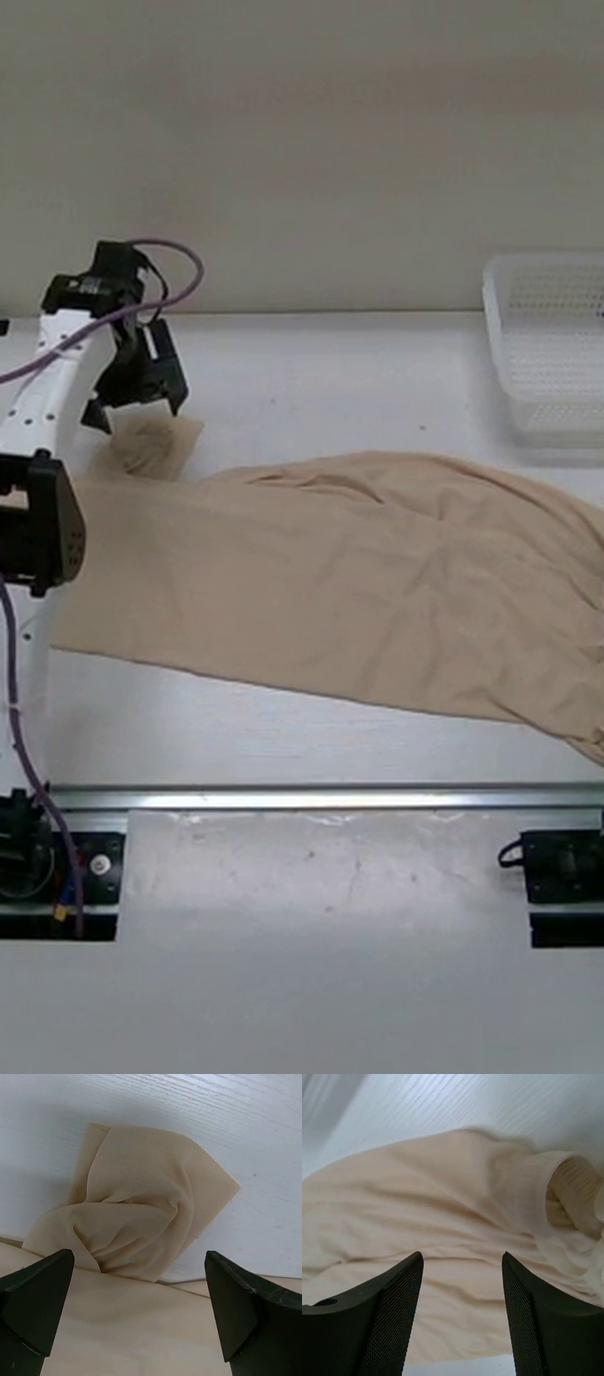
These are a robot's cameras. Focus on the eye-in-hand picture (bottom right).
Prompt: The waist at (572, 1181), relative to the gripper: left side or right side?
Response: right

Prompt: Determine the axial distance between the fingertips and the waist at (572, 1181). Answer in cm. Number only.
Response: 6.1

